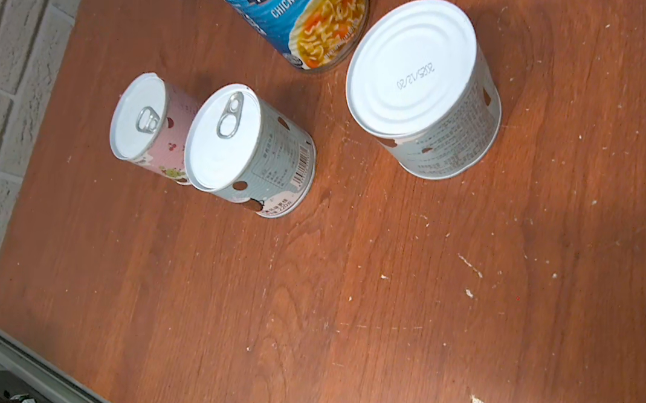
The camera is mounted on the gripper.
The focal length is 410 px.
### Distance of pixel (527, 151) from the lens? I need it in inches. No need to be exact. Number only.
9

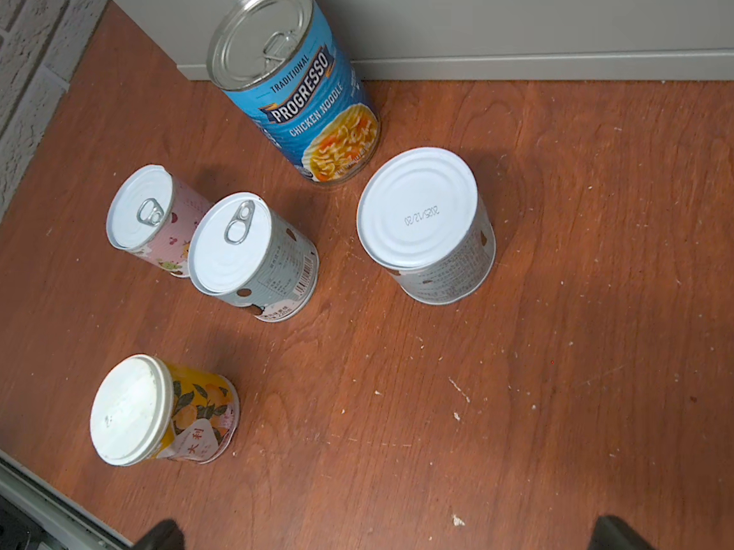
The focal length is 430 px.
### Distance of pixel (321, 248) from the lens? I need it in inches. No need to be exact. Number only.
14

